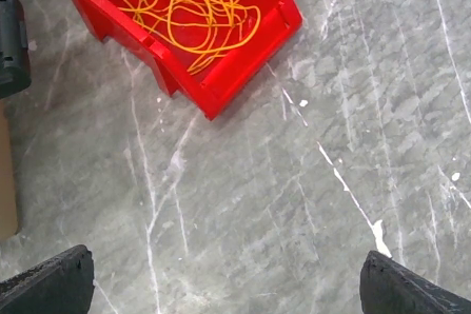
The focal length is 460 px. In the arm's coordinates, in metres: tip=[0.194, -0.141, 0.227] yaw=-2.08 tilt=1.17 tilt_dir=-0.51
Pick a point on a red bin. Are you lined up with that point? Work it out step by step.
Red bin: pixel (281, 20)
Going straight down, the gripper lands at: (240, 305)
Gap right in the picture ≈ 0.033 m
Gap up in the picture ≈ 0.228 m
Picture right, in the arm's axes = (cos(yaw), sin(yaw)) = (cos(-2.08), sin(-2.08)) = (-0.487, -0.873)
Picture up, in the arm's axes = (-sin(yaw), cos(yaw)) = (0.873, -0.487)
Move = gap right × picture right + gap up × picture up = 0.033 × (-0.487, -0.873) + 0.228 × (0.873, -0.487) = (0.183, -0.140) m
New position = tip + move = (0.194, -0.141) + (0.183, -0.140) = (0.377, -0.281) m
Length of the move = √(0.183² + (-0.140)²) = 0.230 m
Lined up (within 0.02 m)? 0.230 ≥ 0.02, so no
